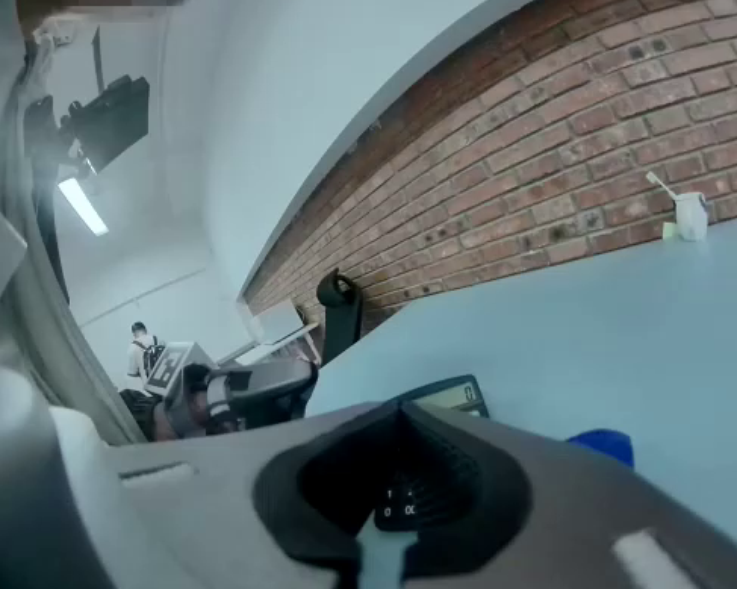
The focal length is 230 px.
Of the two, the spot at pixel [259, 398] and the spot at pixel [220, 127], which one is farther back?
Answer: spot at pixel [220, 127]
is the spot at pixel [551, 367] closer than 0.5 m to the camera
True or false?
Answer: True.
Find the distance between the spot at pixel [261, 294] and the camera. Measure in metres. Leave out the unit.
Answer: 2.693
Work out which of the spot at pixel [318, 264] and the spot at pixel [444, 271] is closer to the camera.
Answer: spot at pixel [444, 271]
